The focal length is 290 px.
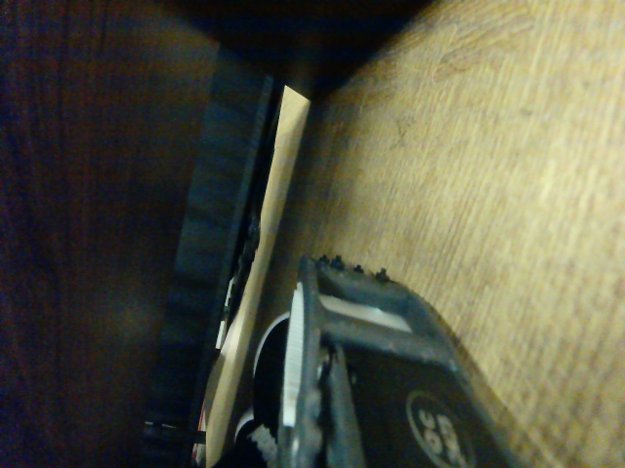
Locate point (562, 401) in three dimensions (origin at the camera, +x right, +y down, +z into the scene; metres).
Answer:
(0.042, 0.029, 0.043)

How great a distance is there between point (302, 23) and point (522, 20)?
0.127 meters

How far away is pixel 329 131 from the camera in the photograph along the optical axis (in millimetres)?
198

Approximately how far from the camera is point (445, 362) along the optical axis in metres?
0.060

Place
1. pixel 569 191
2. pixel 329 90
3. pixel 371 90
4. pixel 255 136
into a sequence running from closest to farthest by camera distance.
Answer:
pixel 569 191 < pixel 371 90 < pixel 329 90 < pixel 255 136

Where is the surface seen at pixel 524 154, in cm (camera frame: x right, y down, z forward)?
(4.8, -1.2, 5.9)

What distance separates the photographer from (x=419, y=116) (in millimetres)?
98

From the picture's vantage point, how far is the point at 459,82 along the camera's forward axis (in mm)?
83

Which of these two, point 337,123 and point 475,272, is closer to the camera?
point 475,272

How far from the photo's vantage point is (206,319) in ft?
1.512

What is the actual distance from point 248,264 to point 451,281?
1.313 ft

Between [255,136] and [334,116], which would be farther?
[255,136]

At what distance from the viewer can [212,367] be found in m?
0.461

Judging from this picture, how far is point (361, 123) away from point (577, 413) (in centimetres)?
12.8

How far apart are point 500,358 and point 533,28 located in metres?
0.070

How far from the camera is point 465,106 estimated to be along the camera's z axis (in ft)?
0.257

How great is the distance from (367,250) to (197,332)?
0.426 meters

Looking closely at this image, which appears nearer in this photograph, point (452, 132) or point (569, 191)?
point (569, 191)

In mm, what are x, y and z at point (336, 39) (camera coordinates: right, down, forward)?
(27, -100, 168)

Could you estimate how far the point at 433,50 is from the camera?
10.0cm

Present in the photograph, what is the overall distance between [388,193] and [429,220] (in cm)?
2.6

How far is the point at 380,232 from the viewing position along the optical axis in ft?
0.339

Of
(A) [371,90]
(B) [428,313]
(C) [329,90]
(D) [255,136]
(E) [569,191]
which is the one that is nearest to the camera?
(E) [569,191]
